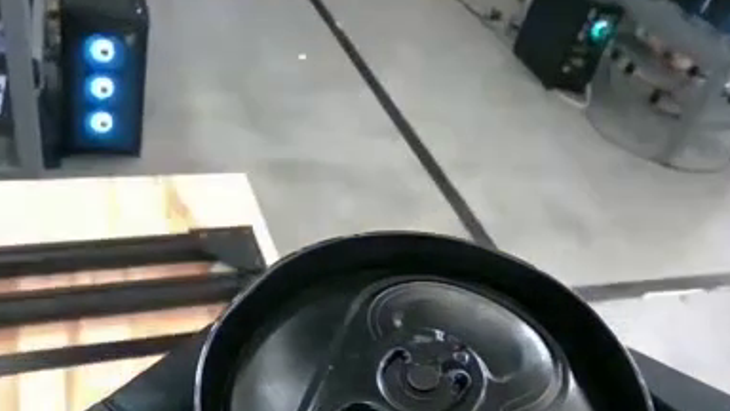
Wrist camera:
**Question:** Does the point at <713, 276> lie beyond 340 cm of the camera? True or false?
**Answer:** false

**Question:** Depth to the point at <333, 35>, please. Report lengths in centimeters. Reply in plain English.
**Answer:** From where the picture was taken, the point at <333, 35> is about 330 cm away.

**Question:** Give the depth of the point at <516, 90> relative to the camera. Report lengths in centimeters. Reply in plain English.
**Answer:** Seen from the camera, the point at <516, 90> lies at a depth of 326 cm.

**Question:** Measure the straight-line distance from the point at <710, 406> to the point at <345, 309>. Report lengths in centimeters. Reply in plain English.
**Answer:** The point at <345, 309> lies at a distance from the point at <710, 406> of about 5 cm.

